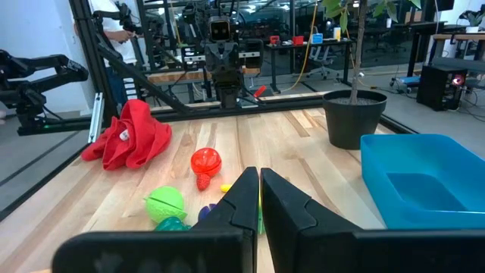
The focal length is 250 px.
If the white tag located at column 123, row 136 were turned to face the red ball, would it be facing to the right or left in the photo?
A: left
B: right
B: right

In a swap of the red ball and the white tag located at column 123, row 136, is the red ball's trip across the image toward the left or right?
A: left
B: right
A: left

